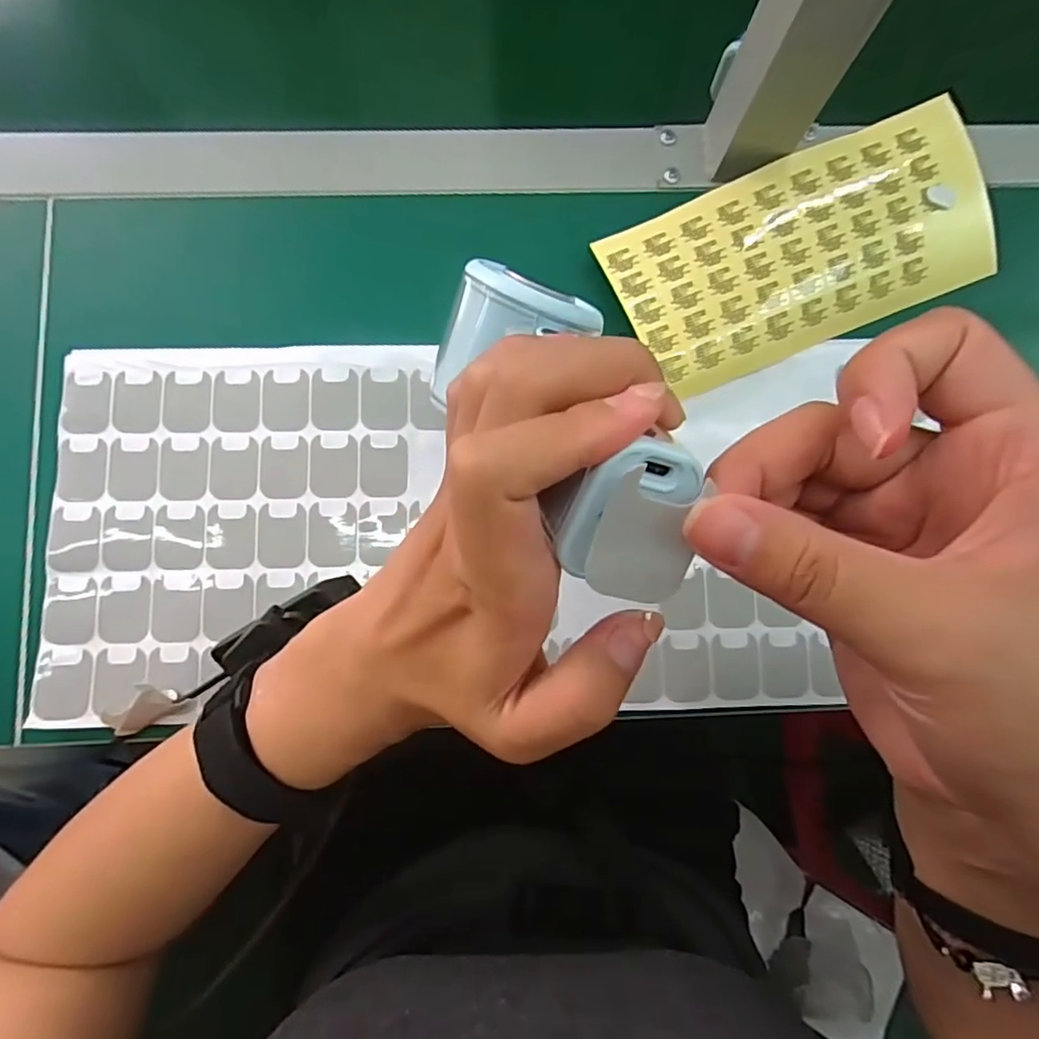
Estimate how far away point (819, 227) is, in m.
0.324
